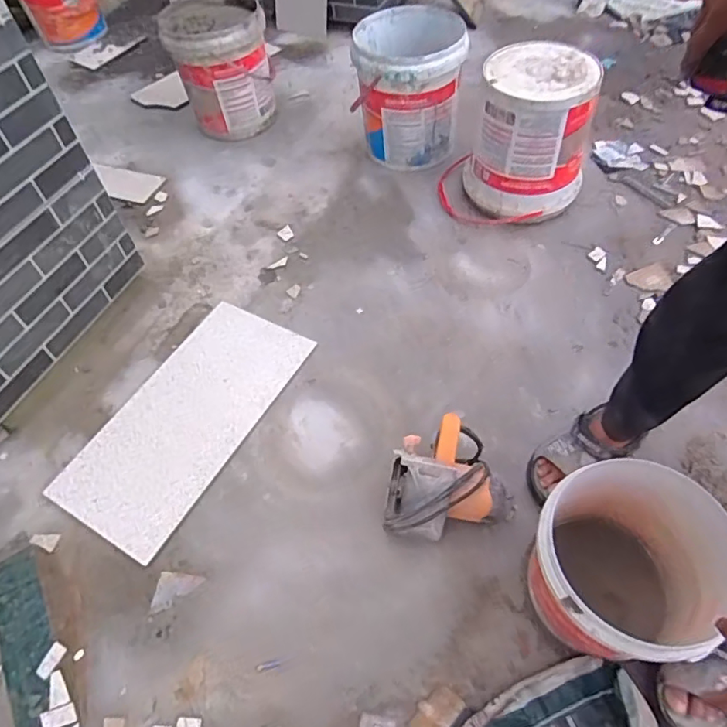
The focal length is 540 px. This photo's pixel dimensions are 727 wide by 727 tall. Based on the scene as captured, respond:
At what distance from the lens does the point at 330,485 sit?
1.11 metres

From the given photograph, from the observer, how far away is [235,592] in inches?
39.04

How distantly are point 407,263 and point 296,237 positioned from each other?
1.128 ft

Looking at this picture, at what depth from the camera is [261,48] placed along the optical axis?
5.250 ft

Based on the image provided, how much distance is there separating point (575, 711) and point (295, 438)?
0.70 m

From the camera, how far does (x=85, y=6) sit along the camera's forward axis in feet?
6.56

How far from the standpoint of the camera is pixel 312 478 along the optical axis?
1.12m

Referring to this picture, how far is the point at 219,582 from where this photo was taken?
1.00 meters

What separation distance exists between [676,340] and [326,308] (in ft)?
2.66

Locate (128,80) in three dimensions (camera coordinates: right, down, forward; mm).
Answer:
(-880, -1063, 2016)

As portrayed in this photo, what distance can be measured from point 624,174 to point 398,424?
1030 millimetres

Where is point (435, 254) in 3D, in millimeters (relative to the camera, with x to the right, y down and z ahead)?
(191, -293, 1439)

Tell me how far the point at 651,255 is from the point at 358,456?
3.005 ft

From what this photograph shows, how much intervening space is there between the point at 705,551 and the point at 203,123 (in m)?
1.77

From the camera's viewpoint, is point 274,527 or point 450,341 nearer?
point 274,527

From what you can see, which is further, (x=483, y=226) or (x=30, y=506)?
(x=483, y=226)

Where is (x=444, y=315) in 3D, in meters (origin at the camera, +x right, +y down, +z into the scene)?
(0.200, -0.120, 1.330)

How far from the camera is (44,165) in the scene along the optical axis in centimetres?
109.5

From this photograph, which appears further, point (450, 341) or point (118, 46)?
point (118, 46)

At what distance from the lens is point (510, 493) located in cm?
104.0

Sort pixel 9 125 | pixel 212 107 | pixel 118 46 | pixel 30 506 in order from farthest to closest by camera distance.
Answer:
pixel 118 46, pixel 212 107, pixel 30 506, pixel 9 125

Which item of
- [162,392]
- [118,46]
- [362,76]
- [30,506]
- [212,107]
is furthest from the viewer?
[118,46]

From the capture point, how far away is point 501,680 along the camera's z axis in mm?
871
